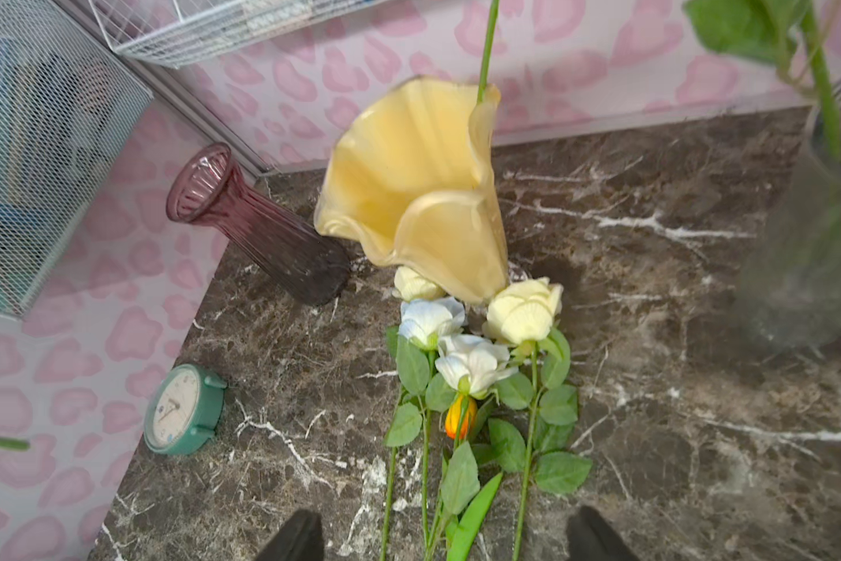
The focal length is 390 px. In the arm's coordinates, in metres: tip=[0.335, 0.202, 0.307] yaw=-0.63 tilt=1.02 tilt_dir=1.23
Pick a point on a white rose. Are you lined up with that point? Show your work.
White rose: pixel (470, 363)
Spot straight below the gripper: (588, 535)
Error right in the image ≈ -0.076 m
Error up in the image ≈ 0.135 m
Image right, in the arm's axes = (cos(yaw), sin(yaw)) = (cos(-0.63), sin(-0.63)) = (0.808, -0.589)
Image up, in the arm's axes = (-sin(yaw), cos(yaw)) = (0.589, 0.808)
Move = error right * image right + error up * image up = -0.076 * (0.808, -0.589) + 0.135 * (0.589, 0.808) = (0.018, 0.154) m
Target = tip + move = (0.335, 0.202) + (0.018, 0.154) = (0.353, 0.356) m
Distance to move = sqrt(0.018^2 + 0.154^2) = 0.155 m
Lined up (within 0.02 m)? 0.155 >= 0.02, so no
